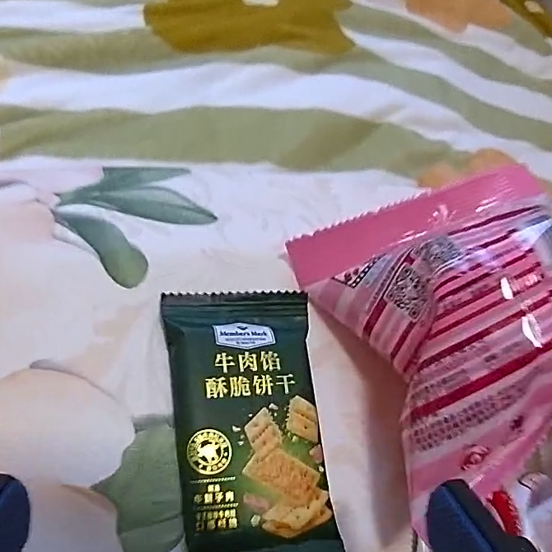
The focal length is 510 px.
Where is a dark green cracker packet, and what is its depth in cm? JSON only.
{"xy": [255, 501], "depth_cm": 15.3}
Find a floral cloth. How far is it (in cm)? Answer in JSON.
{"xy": [13, 100], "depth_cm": 41.4}
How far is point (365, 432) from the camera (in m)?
0.175
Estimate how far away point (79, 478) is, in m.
0.148
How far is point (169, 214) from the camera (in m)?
0.196
